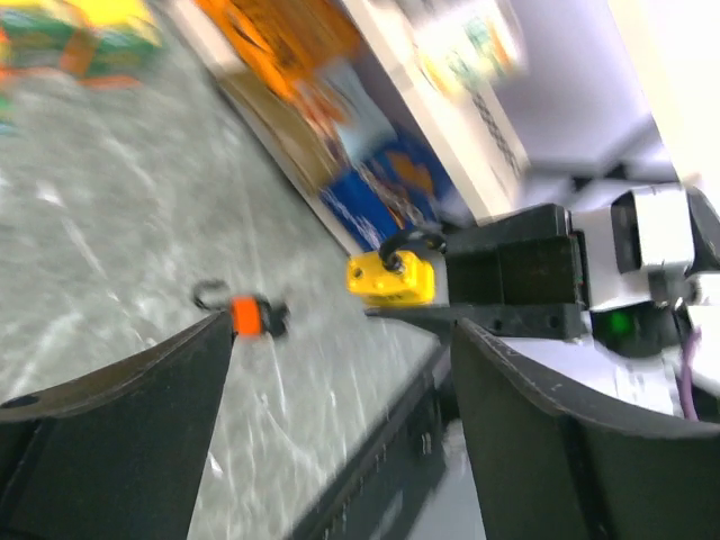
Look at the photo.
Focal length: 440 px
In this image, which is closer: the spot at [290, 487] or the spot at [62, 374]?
The spot at [62, 374] sits closer.

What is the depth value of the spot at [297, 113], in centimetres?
I'd estimate 58.2 cm.

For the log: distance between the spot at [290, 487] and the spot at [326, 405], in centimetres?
10.7 cm

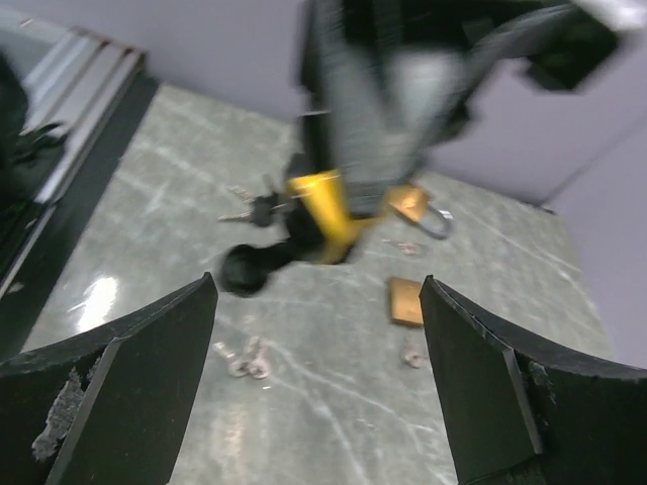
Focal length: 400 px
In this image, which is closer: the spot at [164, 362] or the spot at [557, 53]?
The spot at [164, 362] sits closer.

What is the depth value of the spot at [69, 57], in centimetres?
I'd estimate 50.4 cm.

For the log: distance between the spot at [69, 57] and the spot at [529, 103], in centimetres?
63.8 cm

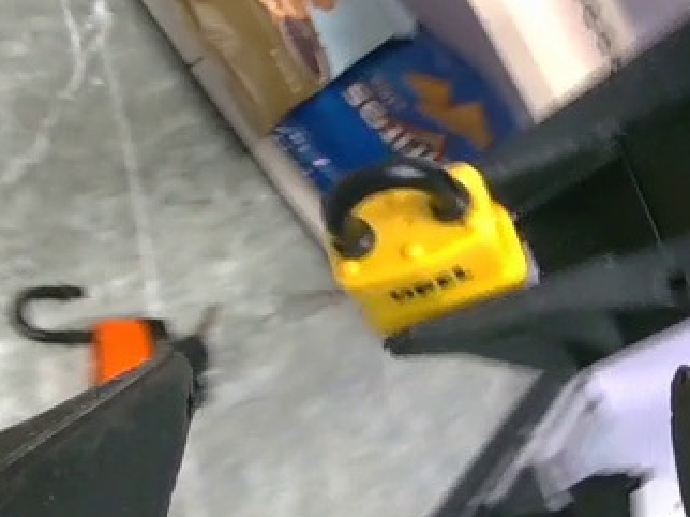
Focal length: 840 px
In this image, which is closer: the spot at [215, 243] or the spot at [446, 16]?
The spot at [215, 243] sits closer.

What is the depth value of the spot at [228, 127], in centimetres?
I'd estimate 63.0 cm.

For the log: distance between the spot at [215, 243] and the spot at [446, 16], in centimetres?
37.7 cm

